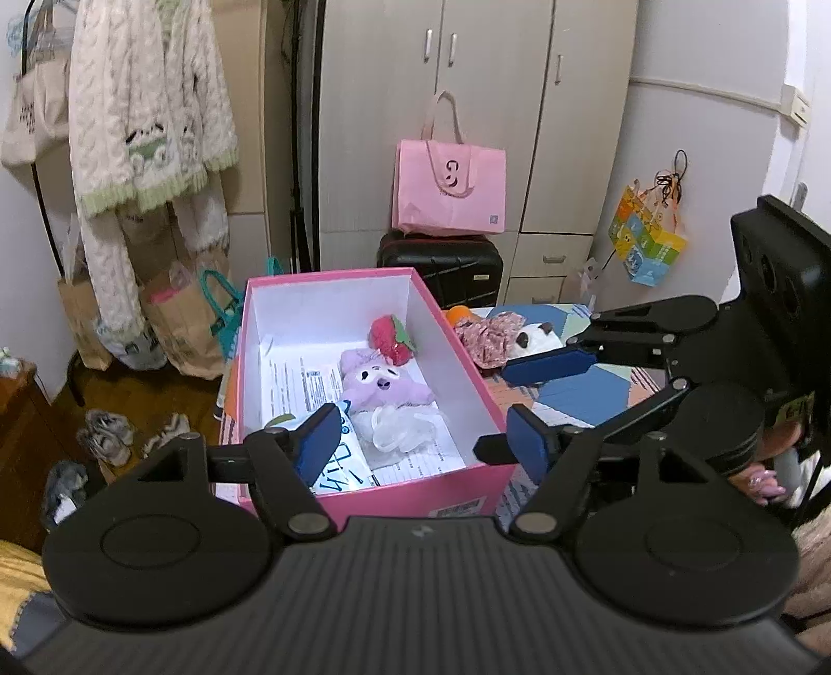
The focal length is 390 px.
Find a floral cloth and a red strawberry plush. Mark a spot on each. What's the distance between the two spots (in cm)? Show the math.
Floral cloth: pixel (487, 334), depth ~ 46.9 cm
Red strawberry plush: pixel (392, 338), depth ~ 45.9 cm
Difference across the image ~ 11.4 cm
Depth difference = 46.9 - 45.9 = 1.0 cm
Total distance = sqrt(difference across the image**2 + depth difference**2) = sqrt(11.4**2 + 1.0**2) = 11.4 cm
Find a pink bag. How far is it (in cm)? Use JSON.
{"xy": [450, 186], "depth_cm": 102.6}
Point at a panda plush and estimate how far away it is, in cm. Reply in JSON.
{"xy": [534, 338], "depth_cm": 45.0}
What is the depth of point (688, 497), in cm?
5.6
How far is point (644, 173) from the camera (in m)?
1.06
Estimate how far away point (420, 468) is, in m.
0.36
